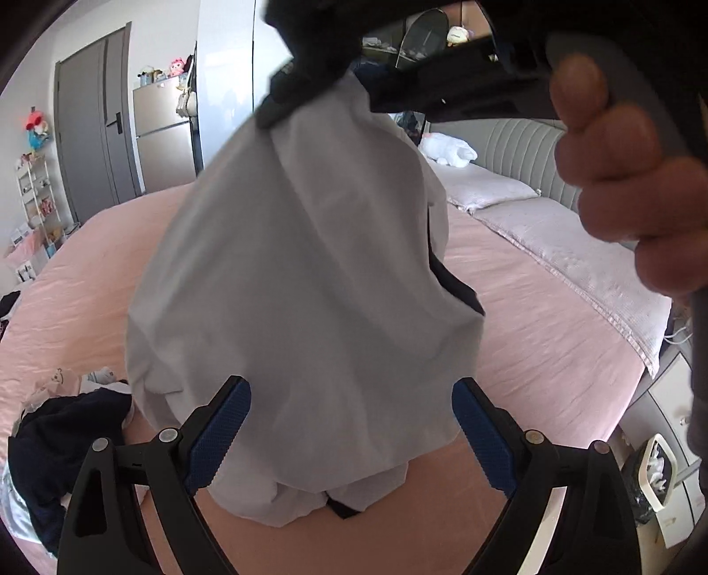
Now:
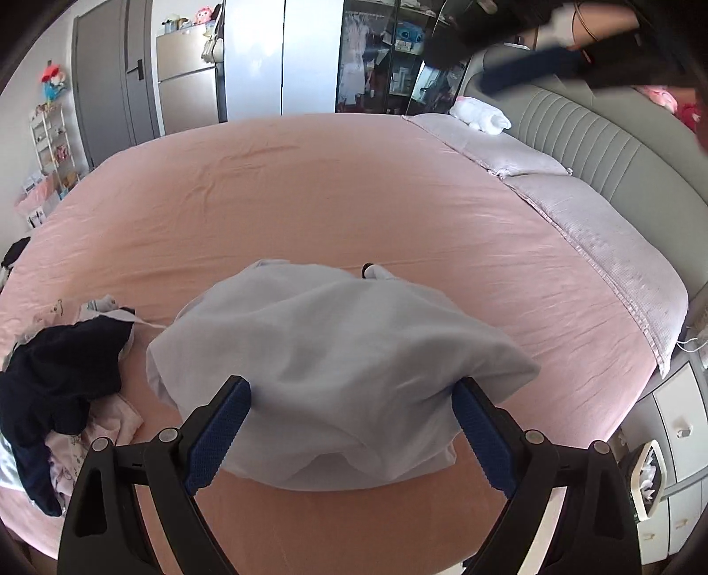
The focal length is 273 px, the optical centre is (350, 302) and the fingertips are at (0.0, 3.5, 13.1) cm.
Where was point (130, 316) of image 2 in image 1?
[130, 388]
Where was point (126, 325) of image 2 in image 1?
[126, 397]
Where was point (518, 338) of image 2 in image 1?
[494, 376]
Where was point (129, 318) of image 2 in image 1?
[128, 391]
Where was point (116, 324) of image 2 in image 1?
[117, 396]
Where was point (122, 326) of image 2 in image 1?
[123, 398]
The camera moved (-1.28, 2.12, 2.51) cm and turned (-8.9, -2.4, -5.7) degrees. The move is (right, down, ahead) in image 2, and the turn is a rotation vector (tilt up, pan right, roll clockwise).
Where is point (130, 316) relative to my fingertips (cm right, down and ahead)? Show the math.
In image 1: (130, 388)
Lens distortion: too large to triangulate
Estimated depth ≈ 21.5 cm
Right of the camera ≈ -22.9 cm
Down from the camera ≈ 1.4 cm
From the fingertips = (right, down, depth) − fingertips = (-22.9, 1.4, 21.5) − (0.0, 3.5, 13.1) = (-22.9, -2.1, 8.4) cm
Between the fingers? no
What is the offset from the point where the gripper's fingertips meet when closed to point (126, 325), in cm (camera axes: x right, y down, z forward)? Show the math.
In image 1: (126, 397)
Lens distortion: too large to triangulate
Estimated depth ≈ 20.8 cm
Right of the camera ≈ -22.8 cm
Down from the camera ≈ 2.3 cm
From the fingertips = (right, down, depth) − fingertips = (-22.8, 2.3, 20.8) − (0.0, 3.5, 13.1) = (-22.8, -1.2, 7.7) cm
Between the fingers? no
